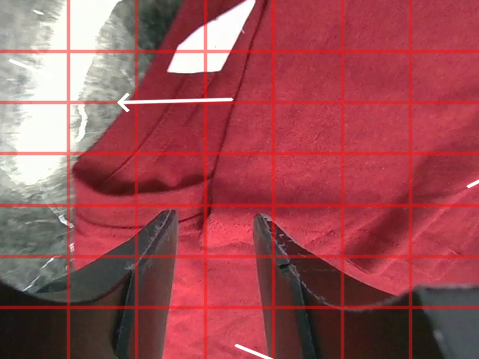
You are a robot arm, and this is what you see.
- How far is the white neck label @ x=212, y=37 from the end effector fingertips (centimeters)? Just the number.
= 7.4
